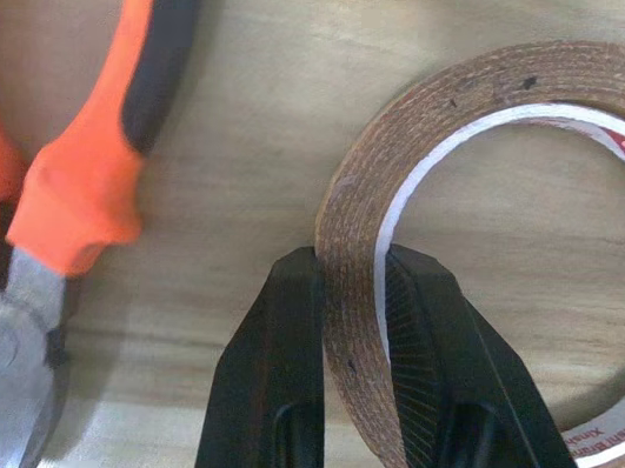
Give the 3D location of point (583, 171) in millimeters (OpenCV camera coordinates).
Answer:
(64, -15, 110)

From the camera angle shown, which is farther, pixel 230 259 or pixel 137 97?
pixel 230 259

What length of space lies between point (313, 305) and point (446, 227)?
46mm

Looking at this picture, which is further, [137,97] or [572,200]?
[572,200]

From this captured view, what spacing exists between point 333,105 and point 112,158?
1.82 inches

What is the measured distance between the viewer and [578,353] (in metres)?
0.119

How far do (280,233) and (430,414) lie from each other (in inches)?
1.97

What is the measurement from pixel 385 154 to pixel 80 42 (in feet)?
0.211

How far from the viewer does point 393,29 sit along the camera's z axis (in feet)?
0.324

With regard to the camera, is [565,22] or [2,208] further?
[565,22]

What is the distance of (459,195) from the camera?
105 mm

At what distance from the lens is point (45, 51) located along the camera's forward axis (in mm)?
86

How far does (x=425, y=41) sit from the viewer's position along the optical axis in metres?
0.100

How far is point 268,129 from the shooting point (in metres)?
0.098

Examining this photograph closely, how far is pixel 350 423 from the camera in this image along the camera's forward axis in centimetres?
10.1

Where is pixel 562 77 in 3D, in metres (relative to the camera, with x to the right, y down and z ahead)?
(0.053, -0.033, 0.097)

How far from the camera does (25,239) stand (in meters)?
0.078

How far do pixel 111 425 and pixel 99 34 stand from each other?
82 millimetres

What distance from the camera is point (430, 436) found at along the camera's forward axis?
0.219ft

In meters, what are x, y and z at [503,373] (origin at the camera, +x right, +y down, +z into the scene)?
(0.027, 0.020, 0.068)

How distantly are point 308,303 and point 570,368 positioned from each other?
0.083 meters
